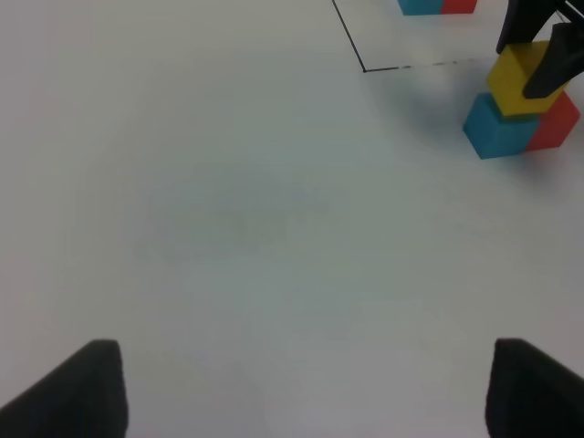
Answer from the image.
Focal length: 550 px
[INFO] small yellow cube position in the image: <519, 81>
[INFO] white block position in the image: no white block in view
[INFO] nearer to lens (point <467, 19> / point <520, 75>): point <520, 75>
